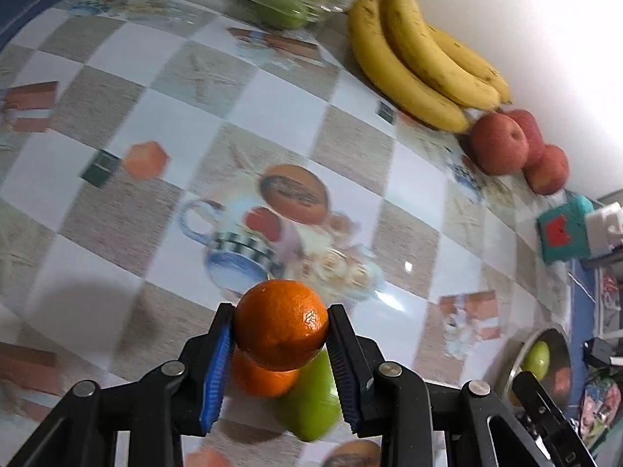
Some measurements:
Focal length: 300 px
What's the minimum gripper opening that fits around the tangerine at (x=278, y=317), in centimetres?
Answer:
Around 3.2cm, I'd say.
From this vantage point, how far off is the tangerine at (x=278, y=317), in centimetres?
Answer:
It's roughly 9.6cm from the lens.
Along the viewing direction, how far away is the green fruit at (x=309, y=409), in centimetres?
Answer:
It's about 13.9cm away.
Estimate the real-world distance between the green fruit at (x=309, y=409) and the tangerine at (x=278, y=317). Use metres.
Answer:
Around 0.080m, point to point.
